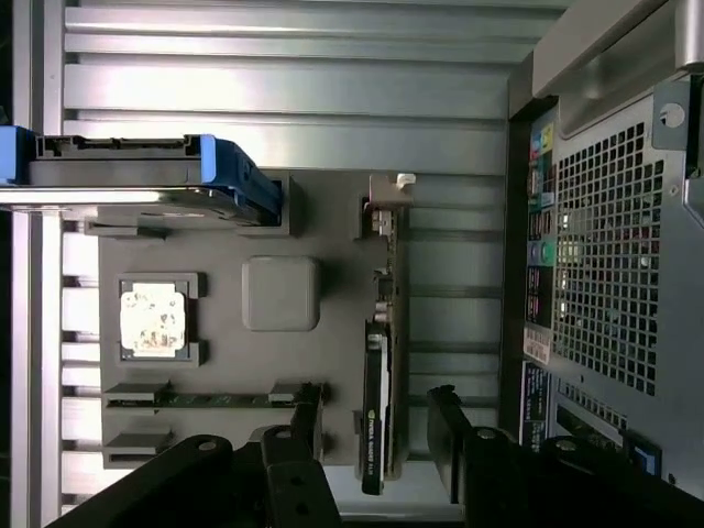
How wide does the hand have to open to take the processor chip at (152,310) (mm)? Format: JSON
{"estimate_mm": 43}
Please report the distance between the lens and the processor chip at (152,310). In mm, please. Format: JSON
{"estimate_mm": 288}
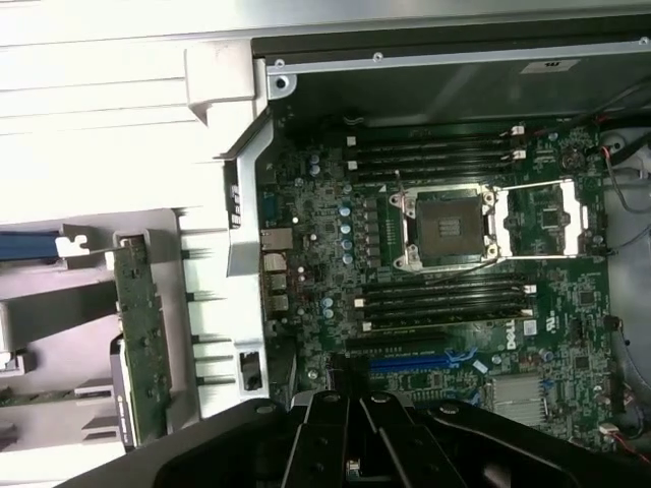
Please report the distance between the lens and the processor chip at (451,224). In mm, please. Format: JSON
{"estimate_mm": 351}
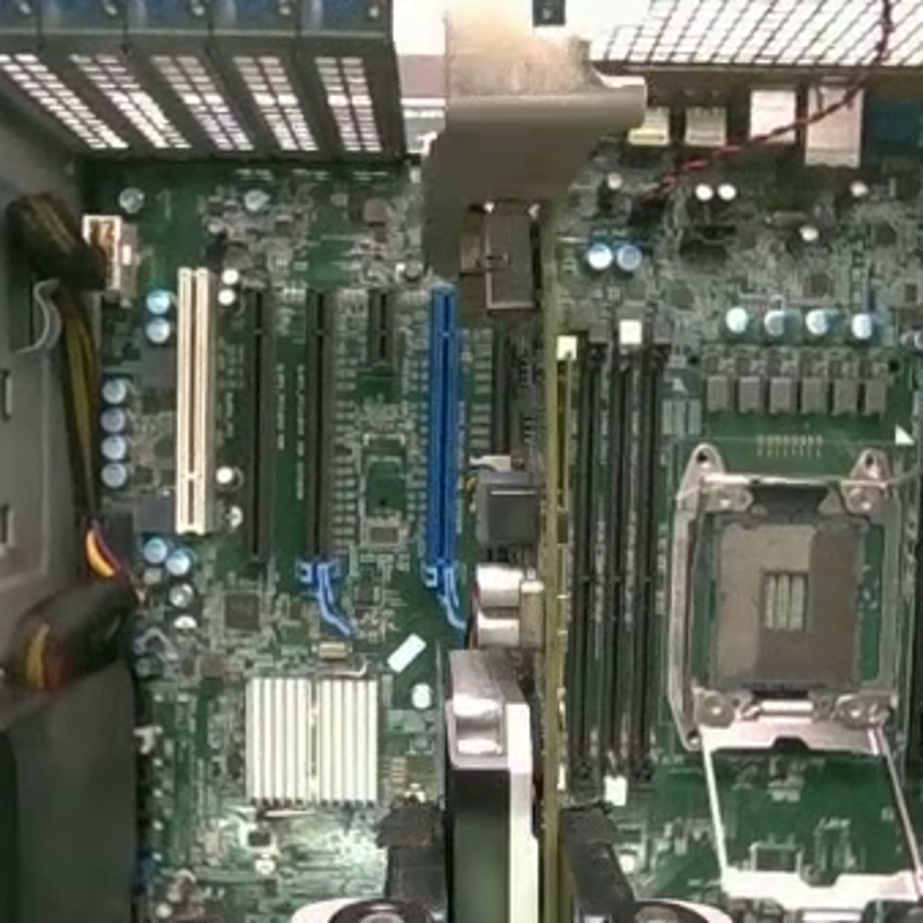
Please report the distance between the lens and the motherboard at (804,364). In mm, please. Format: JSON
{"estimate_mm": 357}
